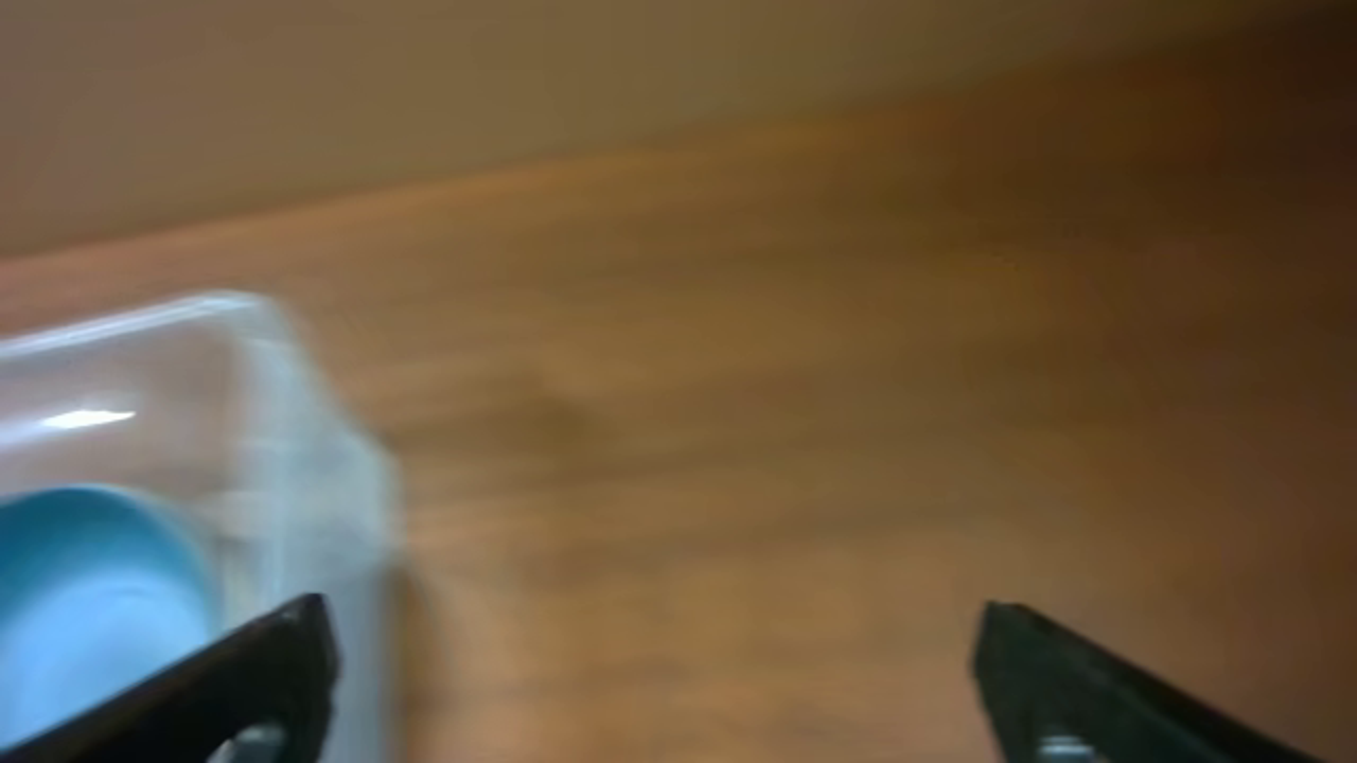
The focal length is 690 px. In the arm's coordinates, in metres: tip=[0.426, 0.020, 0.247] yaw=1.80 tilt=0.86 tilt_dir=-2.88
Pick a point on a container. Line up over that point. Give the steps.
Container: pixel (166, 405)
Spot straight below the gripper: (697, 676)
Gap right in the image ≈ -0.248 m
Gap up in the image ≈ 0.114 m
Image right, in the arm's axes = (cos(yaw), sin(yaw)) = (cos(1.80), sin(1.80)) = (-0.227, 0.974)
Image up, in the arm's axes = (-sin(yaw), cos(yaw)) = (-0.974, -0.227)
Move = gap right × image right + gap up × image up = -0.248 × (-0.227, 0.974) + 0.114 × (-0.974, -0.227) = (-0.055, -0.267) m
Target = tip + move = (0.426, 0.020) + (-0.055, -0.267) = (0.371, -0.247) m
Length of the move = √((-0.055)² + (-0.267)²) = 0.273 m
Lined up already (within 0.02 m)? 0.273 ≥ 0.02, so no
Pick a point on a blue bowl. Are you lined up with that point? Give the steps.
Blue bowl: pixel (111, 602)
Spot straight below the gripper: (697, 676)
Gap right in the image ≈ -0.281 m
Gap up in the image ≈ 0.030 m
Image right, in the arm's axes = (cos(yaw), sin(yaw)) = (cos(1.80), sin(1.80)) = (-0.227, 0.974)
Image up, in the arm's axes = (-sin(yaw), cos(yaw)) = (-0.974, -0.227)
Move = gap right × image right + gap up × image up = -0.281 × (-0.227, 0.974) + 0.030 × (-0.974, -0.227) = (0.035, -0.281) m
Target = tip + move = (0.426, 0.020) + (0.035, -0.281) = (0.461, -0.261) m
Length of the move = √(0.035² + (-0.281)²) = 0.283 m
Lined up (within 0.02 m)? 0.283 ≥ 0.02, so no
